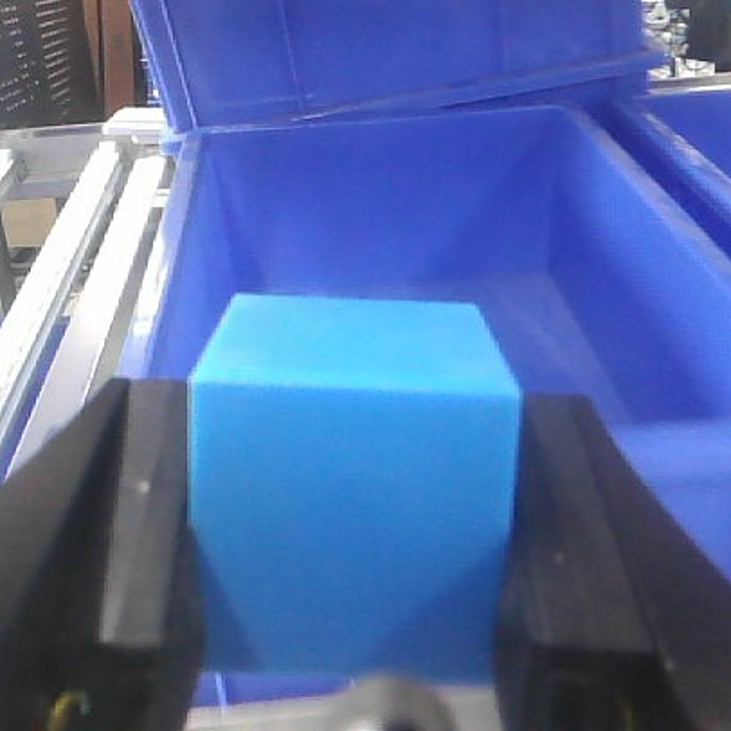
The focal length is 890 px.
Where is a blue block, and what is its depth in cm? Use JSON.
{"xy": [357, 420], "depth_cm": 9.4}
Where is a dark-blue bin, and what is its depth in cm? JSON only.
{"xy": [517, 213], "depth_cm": 80.5}
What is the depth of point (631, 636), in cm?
7.2
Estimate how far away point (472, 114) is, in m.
0.77
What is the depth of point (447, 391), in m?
0.09
